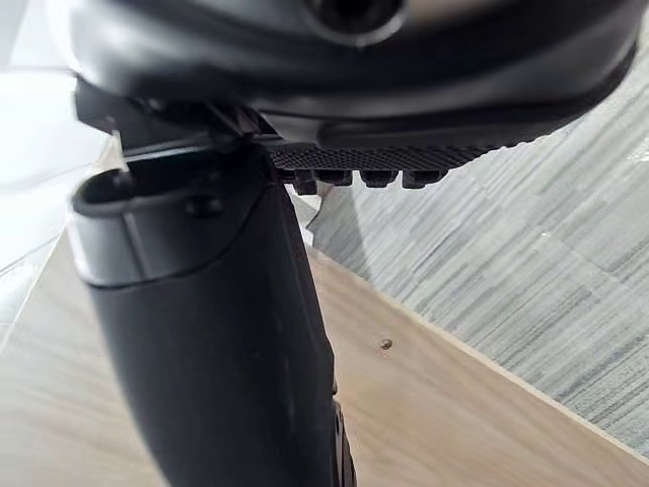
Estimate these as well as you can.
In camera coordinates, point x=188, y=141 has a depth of 2.2 in.
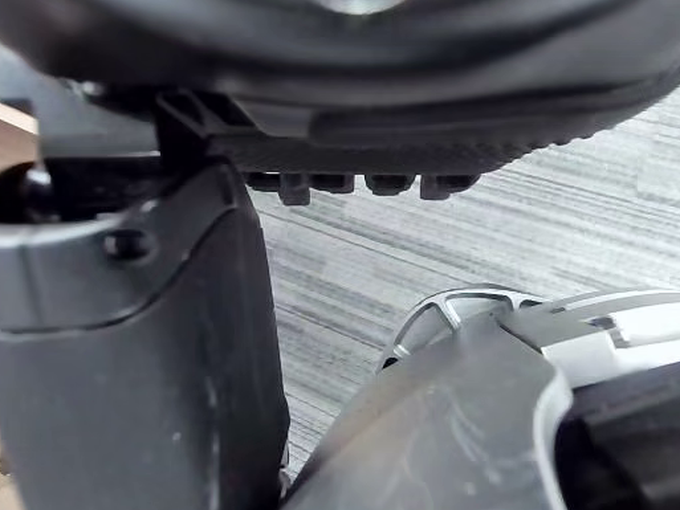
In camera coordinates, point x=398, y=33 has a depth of 1.8 in.
